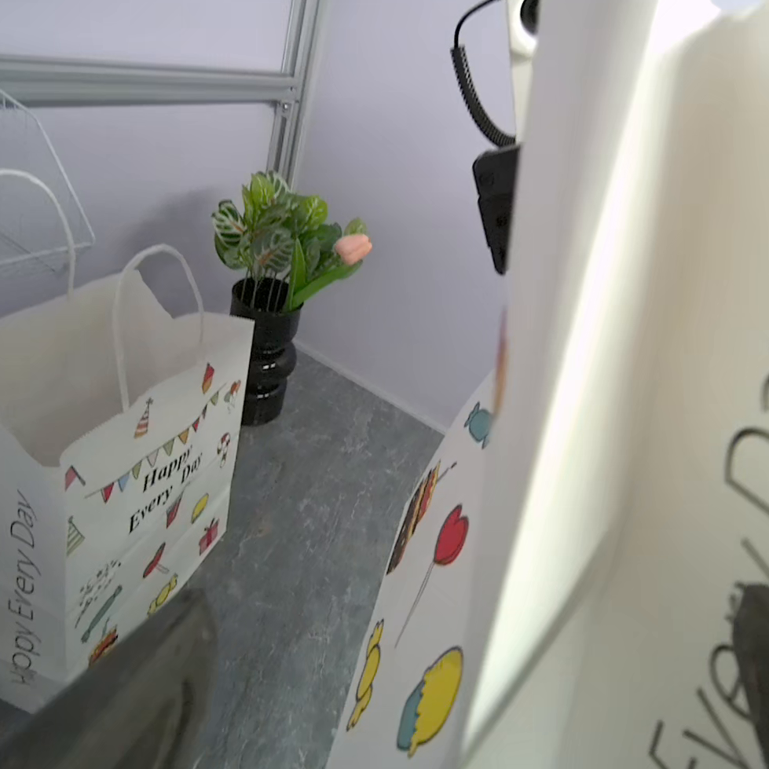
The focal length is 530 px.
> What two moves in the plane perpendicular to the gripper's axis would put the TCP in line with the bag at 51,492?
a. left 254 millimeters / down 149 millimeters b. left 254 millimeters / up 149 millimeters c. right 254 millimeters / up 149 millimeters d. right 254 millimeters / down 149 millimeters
a
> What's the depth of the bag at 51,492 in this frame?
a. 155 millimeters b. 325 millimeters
b
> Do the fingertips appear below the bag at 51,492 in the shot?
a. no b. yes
b
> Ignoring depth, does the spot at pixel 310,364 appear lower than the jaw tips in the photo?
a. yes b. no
b
